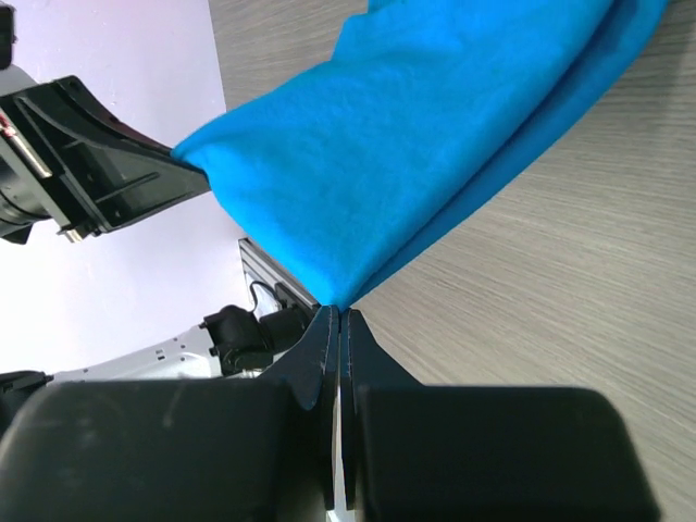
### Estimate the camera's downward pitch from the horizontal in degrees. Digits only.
27

